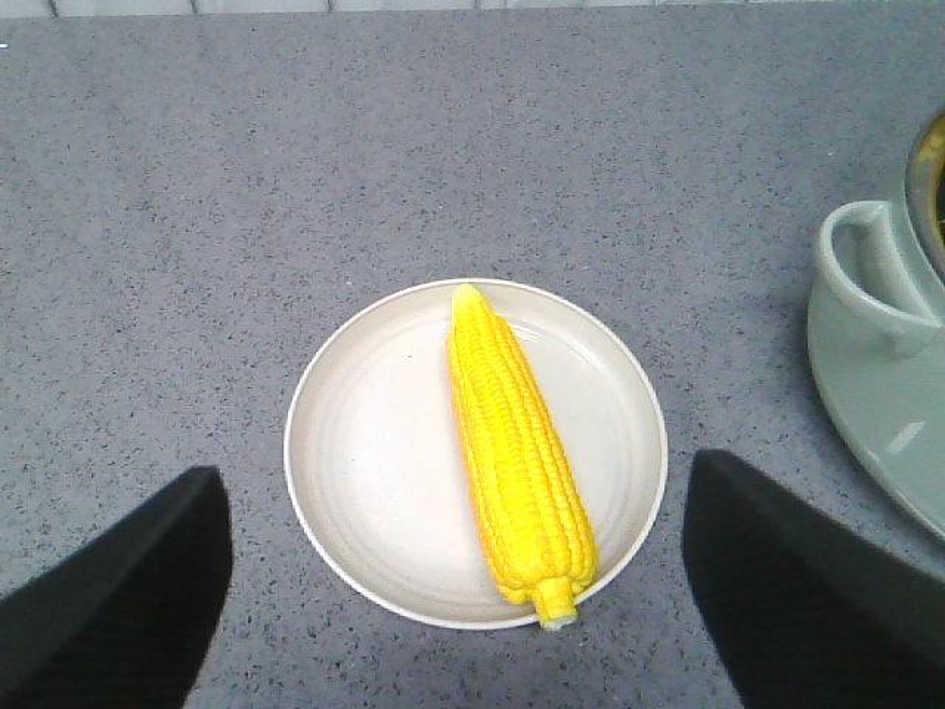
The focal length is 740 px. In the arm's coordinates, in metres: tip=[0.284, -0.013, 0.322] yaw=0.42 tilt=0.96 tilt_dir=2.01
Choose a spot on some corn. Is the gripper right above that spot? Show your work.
Corn: at (533, 523)
Going straight down, the gripper lands at: (457, 698)
Error right in the picture ≈ 0.034 m
Error up in the picture ≈ 0.061 m
Picture right, in the arm's axes = (cos(yaw), sin(yaw)) = (cos(0.42), sin(0.42)) = (0.913, 0.408)
Picture up, in the arm's axes = (-sin(yaw), cos(yaw)) = (-0.408, 0.913)
Move = error right × picture right + error up × picture up = 0.034 × (0.913, 0.408) + 0.061 × (-0.408, 0.913) = (0.006, 0.070) m
New position = tip + move = (0.284, -0.013) + (0.006, 0.070) = (0.290, 0.057) m
Length of the move = √(0.006² + 0.070²) = 0.070 m
Lined up (within 0.02 m)? 0.070 ≥ 0.02, so no
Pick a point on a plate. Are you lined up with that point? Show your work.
Plate: at (375, 476)
Going straight down, the gripper lands at: (457, 698)
Error right in the picture ≈ -0.041 m
Error up in the picture ≈ 0.102 m
Picture right, in the arm's axes = (cos(yaw), sin(yaw)) = (cos(0.42), sin(0.42)) = (0.913, 0.408)
Picture up, in the arm's axes = (-sin(yaw), cos(yaw)) = (-0.408, 0.913)
Move = error right × picture right + error up × picture up = -0.041 × (0.913, 0.408) + 0.102 × (-0.408, 0.913) = (-0.079, 0.076) m
New position = tip + move = (0.284, -0.013) + (-0.079, 0.076) = (0.205, 0.063) m
Length of the move = √((-0.079)² + 0.076²) = 0.110 m
Lined up (within 0.02 m)? 0.110 ≥ 0.02, so no
